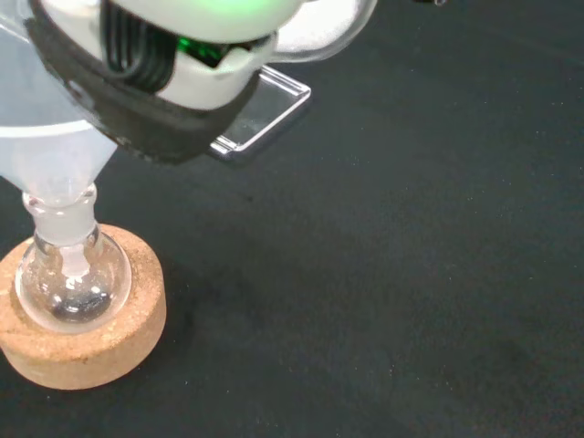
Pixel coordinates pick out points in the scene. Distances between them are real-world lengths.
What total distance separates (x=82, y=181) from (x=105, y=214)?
136mm

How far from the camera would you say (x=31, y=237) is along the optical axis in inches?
12.02

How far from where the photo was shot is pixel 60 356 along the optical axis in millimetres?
235

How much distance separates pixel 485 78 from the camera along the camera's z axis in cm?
47.6

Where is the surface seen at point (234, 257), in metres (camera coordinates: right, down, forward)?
(-0.034, 0.021, 0.315)

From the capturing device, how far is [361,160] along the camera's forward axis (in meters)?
0.39

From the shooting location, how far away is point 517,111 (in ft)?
1.47

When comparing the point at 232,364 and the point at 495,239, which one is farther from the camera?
the point at 495,239

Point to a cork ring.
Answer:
[81,337]

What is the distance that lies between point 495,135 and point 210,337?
0.27m

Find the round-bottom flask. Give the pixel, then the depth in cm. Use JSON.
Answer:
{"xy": [71, 281], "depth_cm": 23.8}

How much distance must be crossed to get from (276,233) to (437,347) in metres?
0.11

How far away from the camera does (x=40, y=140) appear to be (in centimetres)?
15.0

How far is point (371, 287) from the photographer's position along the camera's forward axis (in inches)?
12.36

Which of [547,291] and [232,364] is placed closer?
[232,364]

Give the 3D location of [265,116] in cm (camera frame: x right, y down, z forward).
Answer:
(-2.0, -7.4, 39.5)

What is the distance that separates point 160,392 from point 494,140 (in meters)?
0.30

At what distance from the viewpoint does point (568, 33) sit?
1.811ft

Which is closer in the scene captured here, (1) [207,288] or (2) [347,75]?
(1) [207,288]
